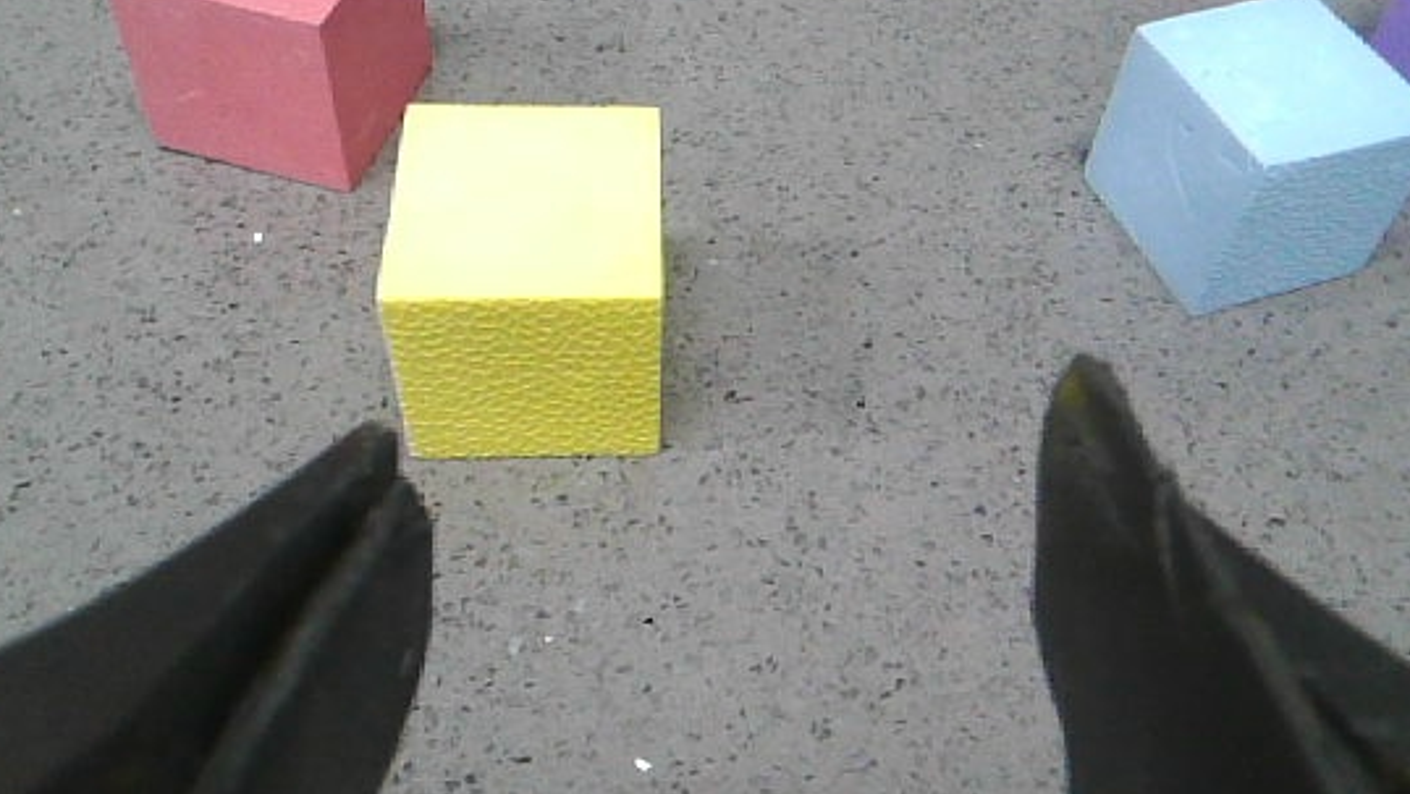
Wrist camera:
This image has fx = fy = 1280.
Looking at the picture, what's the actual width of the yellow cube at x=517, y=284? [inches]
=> Approximately 2.3 in.
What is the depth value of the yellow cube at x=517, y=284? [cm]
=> 27.2 cm.
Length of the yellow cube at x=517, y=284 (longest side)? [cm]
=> My estimate is 8.3 cm.
